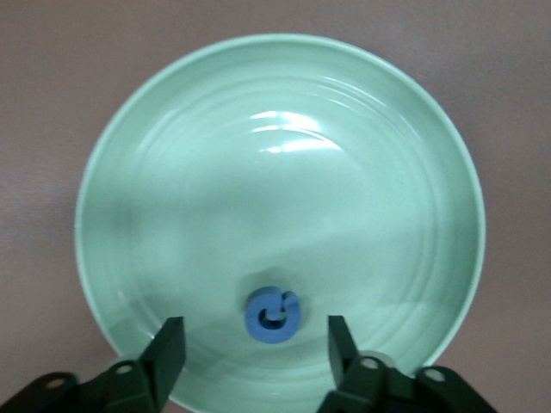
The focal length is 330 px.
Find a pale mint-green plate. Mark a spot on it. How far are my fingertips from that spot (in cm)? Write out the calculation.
Where the fingertips would meet: at (255, 329), depth ≈ 16.4 cm
Pale mint-green plate: at (284, 161), depth ≈ 17.3 cm
Forward = object depth − fingertip depth = 17.3 − 16.4 = 0.9 cm
Right of the fingertips ≈ 1.4 cm
Down from the fingertips ≈ -8.4 cm
Distance = √(forward² + right² + down²) = √(0.9² + 1.4² + (-8.4)²) = 8.6 cm
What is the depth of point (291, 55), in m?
0.15
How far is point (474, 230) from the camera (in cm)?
15.9
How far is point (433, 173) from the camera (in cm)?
16.7
